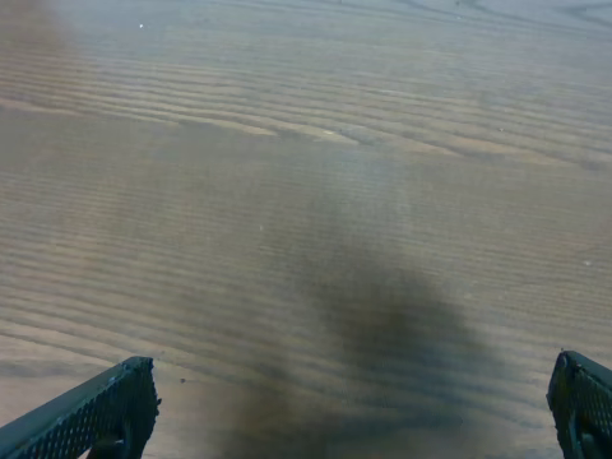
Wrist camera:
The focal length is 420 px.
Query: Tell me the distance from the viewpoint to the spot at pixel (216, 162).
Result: Approx. 0.297 meters
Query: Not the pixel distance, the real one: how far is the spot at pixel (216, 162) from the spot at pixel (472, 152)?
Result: Approx. 0.183 meters
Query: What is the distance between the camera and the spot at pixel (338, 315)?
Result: Approx. 0.221 meters
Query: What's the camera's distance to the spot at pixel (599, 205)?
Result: Approx. 0.255 meters
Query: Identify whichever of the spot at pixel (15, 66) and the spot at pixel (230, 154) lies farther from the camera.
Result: The spot at pixel (15, 66)
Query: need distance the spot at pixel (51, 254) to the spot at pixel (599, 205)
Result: Approx. 0.345 meters
